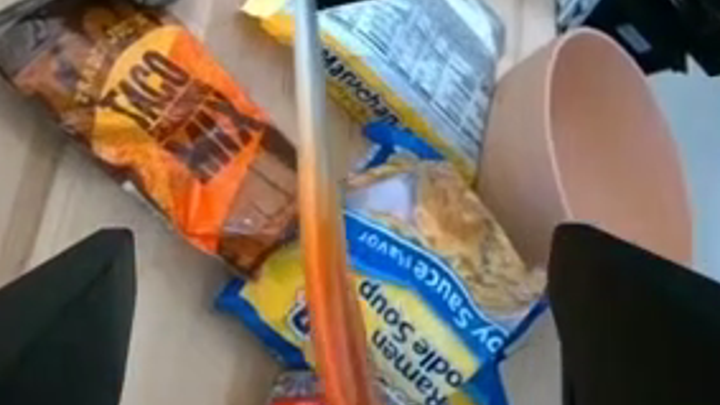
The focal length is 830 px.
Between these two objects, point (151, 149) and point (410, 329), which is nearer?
point (151, 149)

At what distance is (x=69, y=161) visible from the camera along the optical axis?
10.57 inches

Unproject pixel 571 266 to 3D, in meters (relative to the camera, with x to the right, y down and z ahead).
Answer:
(0.026, 0.008, 0.106)

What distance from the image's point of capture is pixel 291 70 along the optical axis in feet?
1.182

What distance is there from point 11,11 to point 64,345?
21.1cm

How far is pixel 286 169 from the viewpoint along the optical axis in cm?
29.8

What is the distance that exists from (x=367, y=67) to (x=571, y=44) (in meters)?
0.124

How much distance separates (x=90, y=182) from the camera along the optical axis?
0.273 meters

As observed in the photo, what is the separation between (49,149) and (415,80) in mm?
172

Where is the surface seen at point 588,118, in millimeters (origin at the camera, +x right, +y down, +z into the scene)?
(125, -48, 470)

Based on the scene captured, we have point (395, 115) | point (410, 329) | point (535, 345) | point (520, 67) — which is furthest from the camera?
point (535, 345)

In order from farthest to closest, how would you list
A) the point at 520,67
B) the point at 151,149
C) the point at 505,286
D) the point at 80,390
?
the point at 520,67
the point at 505,286
the point at 151,149
the point at 80,390

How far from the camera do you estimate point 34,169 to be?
0.258 m

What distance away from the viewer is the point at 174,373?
0.939ft

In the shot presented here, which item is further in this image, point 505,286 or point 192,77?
point 505,286

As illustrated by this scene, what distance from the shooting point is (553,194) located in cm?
36.7

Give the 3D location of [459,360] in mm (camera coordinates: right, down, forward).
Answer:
(36, 59, 326)

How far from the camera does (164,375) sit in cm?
28.2

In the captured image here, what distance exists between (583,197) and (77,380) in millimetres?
429

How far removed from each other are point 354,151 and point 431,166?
0.149 feet

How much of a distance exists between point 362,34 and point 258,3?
0.047m

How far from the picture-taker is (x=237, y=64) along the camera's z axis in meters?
0.337

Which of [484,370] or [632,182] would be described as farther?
[632,182]
